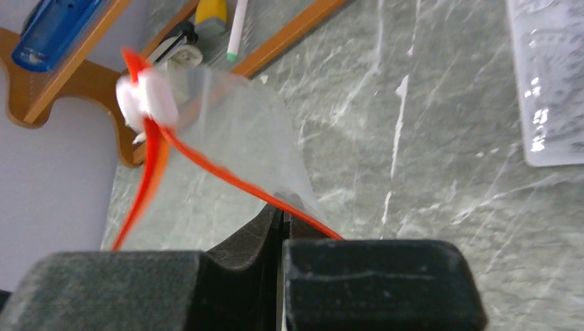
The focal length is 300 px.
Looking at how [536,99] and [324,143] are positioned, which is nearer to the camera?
[536,99]

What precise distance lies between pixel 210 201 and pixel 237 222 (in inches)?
2.33

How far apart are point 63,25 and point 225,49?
0.185m

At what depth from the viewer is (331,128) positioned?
323 millimetres

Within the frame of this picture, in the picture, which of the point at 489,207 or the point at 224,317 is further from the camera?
the point at 489,207

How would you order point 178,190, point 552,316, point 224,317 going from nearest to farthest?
1. point 224,317
2. point 552,316
3. point 178,190

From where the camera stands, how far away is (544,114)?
8.81 inches

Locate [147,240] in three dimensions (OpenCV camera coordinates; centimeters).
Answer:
(-24.0, 12.2, 47.5)

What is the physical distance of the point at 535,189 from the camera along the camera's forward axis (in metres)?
0.223

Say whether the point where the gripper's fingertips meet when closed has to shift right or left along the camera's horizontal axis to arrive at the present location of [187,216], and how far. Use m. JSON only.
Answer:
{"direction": "left", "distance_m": 0.152}

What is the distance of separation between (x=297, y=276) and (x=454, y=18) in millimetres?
313

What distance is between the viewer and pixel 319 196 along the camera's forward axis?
0.320 meters

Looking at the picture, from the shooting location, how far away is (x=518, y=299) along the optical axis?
0.219m

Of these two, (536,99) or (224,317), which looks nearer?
(224,317)

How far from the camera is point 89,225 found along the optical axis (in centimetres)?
54.4

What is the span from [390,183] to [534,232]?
11.2 cm

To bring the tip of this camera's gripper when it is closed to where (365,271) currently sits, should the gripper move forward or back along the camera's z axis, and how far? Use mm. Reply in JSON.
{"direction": "back", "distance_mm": 118}

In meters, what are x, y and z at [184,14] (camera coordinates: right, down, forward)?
(-0.176, -0.234, 0.463)

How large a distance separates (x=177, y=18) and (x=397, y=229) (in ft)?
1.494

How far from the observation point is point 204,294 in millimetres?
35

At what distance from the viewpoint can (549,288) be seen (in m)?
0.211

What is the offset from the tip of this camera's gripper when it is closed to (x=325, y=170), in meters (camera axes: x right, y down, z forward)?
(0.036, -0.012, 0.171)

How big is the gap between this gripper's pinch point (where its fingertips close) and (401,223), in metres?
0.162

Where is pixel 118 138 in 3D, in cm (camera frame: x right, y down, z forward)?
(-29.1, -4.2, 48.3)

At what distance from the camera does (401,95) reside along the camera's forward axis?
0.287 m

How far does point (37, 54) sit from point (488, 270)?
524 mm

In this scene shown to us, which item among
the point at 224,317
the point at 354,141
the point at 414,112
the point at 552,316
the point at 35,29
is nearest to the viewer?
the point at 224,317
